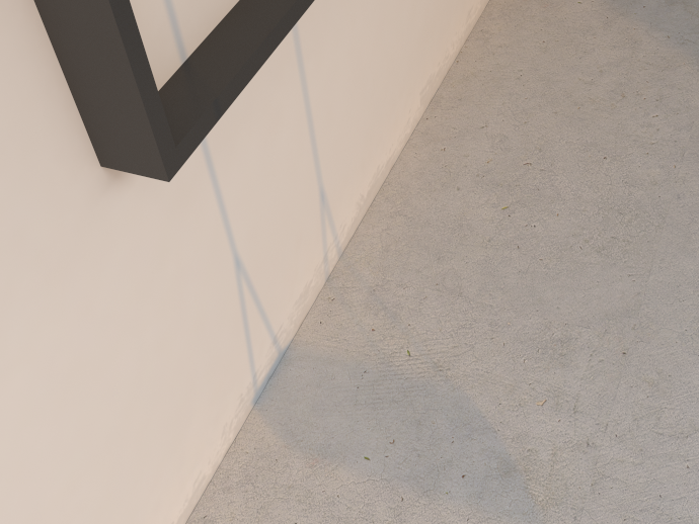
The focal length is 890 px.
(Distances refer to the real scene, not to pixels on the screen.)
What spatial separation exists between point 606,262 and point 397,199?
1.73 ft

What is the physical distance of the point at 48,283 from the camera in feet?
3.76

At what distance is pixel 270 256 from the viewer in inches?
68.5

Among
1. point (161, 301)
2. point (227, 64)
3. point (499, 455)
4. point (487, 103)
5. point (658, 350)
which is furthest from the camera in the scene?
point (487, 103)

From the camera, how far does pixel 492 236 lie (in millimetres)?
2089

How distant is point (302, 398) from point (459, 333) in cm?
36

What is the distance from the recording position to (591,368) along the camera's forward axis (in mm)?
1802

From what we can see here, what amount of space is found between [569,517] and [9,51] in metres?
1.19

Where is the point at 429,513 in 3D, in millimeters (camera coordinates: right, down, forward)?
(146, 462, 1617)

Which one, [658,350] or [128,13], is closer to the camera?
[128,13]

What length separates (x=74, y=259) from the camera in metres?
1.18

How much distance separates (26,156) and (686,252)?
1471mm

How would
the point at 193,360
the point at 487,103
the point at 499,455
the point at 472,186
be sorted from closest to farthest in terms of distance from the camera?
1. the point at 193,360
2. the point at 499,455
3. the point at 472,186
4. the point at 487,103

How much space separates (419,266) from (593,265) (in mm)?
388

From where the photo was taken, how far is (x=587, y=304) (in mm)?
1917

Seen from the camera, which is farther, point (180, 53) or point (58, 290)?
point (180, 53)

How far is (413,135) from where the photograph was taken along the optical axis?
237 cm

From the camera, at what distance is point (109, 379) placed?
1321mm

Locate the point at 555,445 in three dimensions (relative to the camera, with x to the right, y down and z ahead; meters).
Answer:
(0.39, 0.35, 1.69)

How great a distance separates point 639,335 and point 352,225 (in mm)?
699

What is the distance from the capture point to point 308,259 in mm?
1918

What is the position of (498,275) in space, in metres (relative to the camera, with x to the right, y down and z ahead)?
(0.34, 0.03, 2.00)

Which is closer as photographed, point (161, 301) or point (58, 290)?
point (58, 290)
